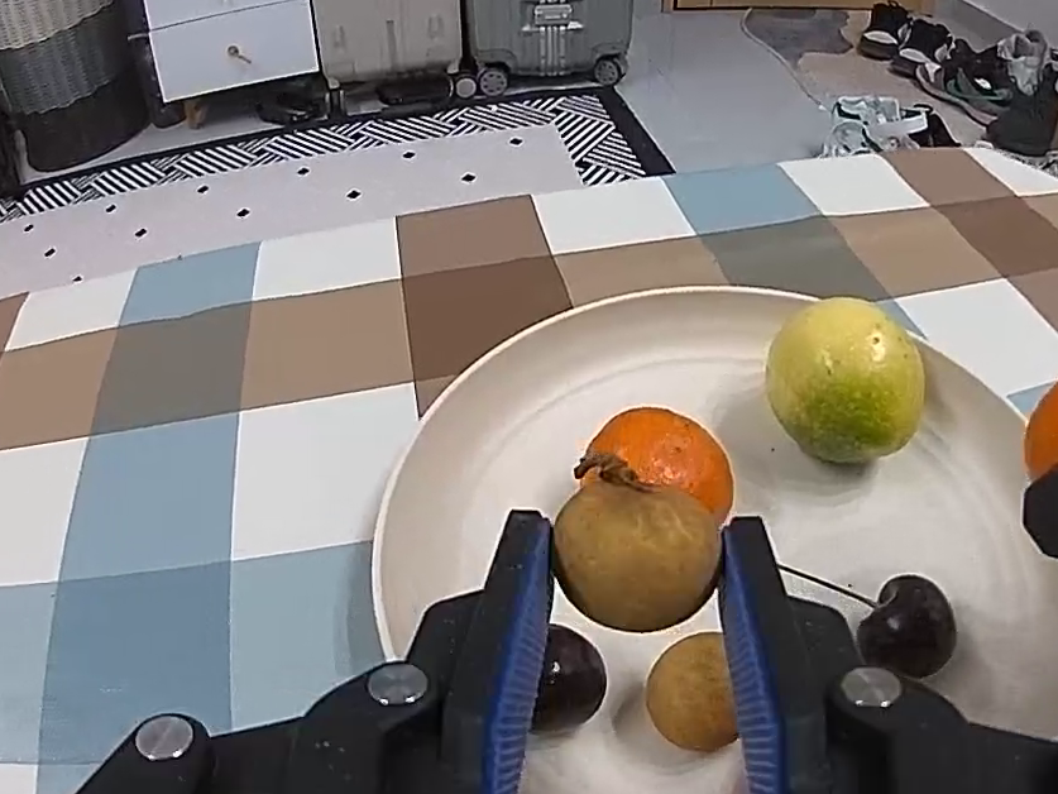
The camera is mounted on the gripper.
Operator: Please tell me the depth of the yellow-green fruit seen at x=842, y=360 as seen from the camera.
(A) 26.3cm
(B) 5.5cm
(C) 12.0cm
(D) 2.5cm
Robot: A
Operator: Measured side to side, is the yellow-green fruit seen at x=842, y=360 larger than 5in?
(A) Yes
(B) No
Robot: B
